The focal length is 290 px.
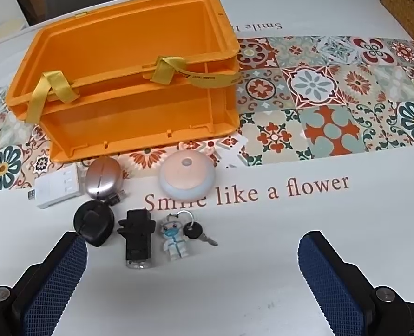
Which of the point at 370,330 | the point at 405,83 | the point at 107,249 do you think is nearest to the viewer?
the point at 370,330

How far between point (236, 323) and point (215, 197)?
0.521 ft

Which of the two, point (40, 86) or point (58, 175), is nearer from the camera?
point (40, 86)

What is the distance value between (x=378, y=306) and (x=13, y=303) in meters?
0.11

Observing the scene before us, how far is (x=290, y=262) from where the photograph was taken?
1.031 ft

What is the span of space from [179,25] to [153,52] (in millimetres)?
67

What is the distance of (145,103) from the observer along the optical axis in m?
0.35

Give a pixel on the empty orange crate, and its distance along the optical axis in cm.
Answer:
[128, 78], 29.8 cm

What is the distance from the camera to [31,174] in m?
0.41

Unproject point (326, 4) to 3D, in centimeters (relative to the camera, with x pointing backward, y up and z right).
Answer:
(-60.8, 41.6, 31.5)

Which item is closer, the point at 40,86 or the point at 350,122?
the point at 40,86

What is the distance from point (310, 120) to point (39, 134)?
458mm

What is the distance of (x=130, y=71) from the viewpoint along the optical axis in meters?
0.29

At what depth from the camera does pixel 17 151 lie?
1.420ft

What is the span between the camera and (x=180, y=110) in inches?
14.59

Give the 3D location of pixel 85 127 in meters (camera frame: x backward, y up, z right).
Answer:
(-0.366, 0.055, -0.166)

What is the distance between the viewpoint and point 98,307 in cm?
29.8

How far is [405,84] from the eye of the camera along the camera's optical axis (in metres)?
0.45
